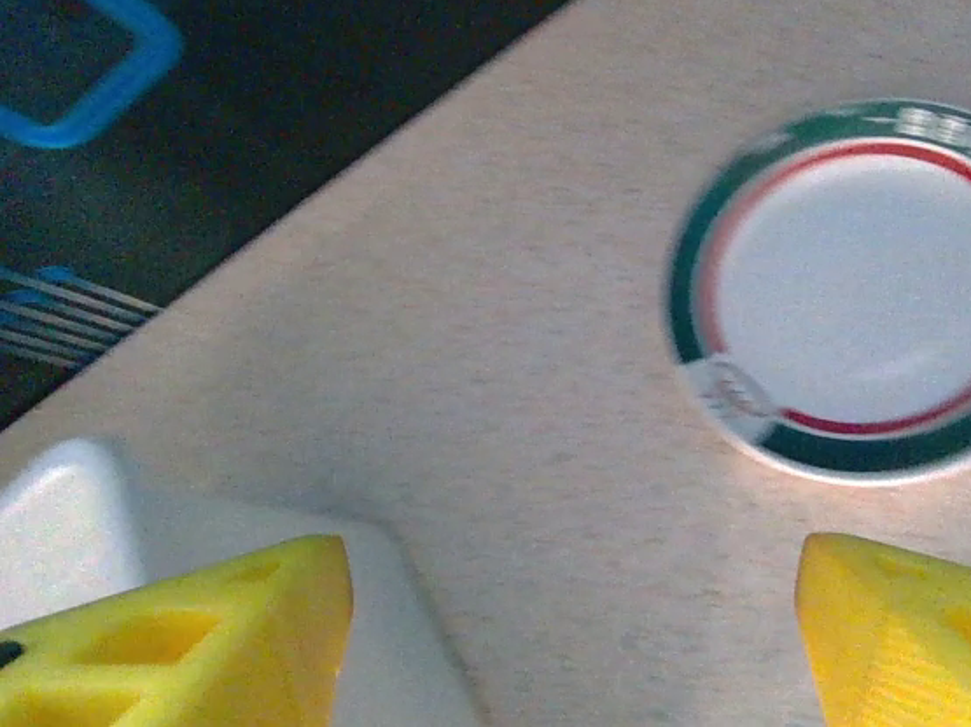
sensor-to-plate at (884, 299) distance	12.3 inches
sideways offset of the plate from fingertips	Right: 5.7 inches
